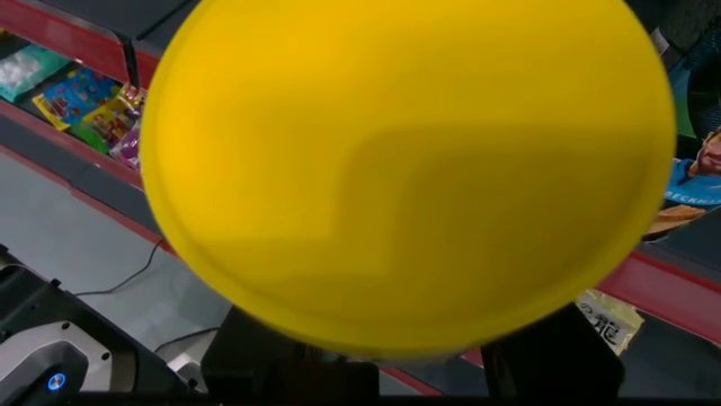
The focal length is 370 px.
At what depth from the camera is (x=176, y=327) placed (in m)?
1.129

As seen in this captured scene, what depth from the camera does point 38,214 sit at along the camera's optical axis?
127.2 cm

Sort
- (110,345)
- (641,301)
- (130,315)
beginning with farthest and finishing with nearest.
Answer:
(130,315) → (110,345) → (641,301)

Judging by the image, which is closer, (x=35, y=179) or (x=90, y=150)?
(x=90, y=150)

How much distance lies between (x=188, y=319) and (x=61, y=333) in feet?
2.689

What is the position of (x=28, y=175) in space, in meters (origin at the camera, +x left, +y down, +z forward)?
(1.198, -0.105, 1.330)

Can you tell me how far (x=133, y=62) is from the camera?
13.93 inches

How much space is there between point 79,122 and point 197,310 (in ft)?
2.028

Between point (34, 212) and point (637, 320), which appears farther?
point (34, 212)

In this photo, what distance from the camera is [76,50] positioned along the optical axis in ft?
1.234

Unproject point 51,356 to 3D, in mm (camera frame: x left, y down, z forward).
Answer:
(313, 154, 373)

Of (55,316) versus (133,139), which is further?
(133,139)

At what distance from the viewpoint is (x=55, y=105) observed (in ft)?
2.730

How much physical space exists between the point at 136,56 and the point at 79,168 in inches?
47.24

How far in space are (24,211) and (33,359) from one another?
124.6cm

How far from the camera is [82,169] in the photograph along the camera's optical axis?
1.274 meters

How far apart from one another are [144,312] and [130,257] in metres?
0.194

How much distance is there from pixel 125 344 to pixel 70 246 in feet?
3.651

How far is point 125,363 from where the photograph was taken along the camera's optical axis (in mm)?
369

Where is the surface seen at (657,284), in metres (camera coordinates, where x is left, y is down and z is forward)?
(-0.193, 0.052, 0.241)

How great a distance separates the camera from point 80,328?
38.4cm

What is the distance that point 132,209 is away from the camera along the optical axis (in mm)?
1207

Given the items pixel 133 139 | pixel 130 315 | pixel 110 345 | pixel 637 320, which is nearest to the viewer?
pixel 110 345
